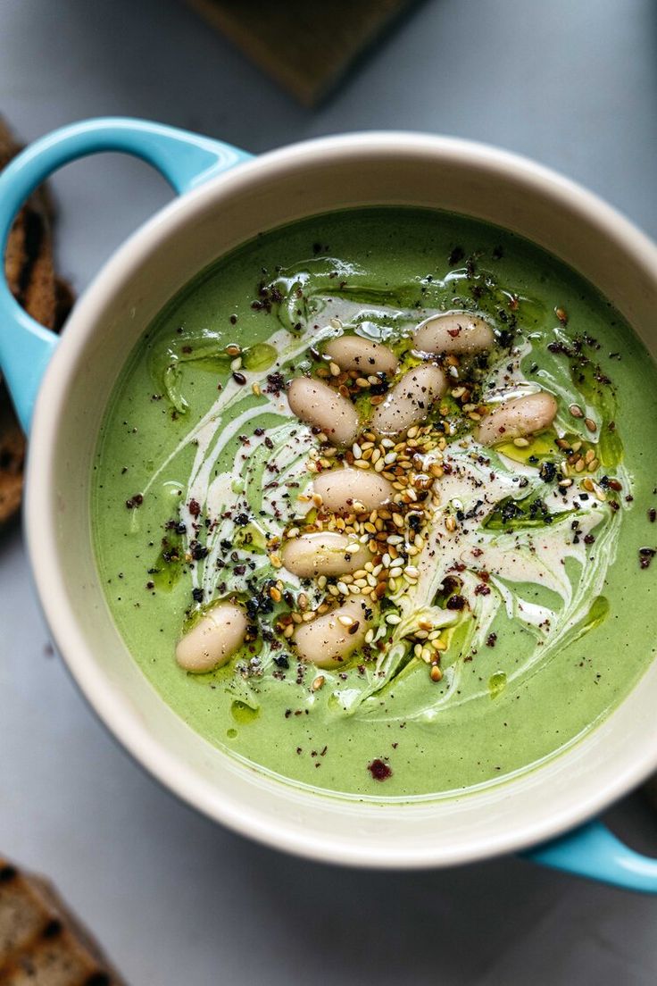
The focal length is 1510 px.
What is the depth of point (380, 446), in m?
0.306
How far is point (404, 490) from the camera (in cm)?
30.5
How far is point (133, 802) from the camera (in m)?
0.344
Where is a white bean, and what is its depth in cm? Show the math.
Pixel: (323, 555)
Edge pixels: (281, 555), (370, 554)
Apparent span = sqrt((370 - 281)**2 + (555 - 554)**2) = 89 px
Actual span ~ 1.8 cm
Depth = focal length * actual span / apparent span = 1510 * 1.8 / 89 = 30.5 cm
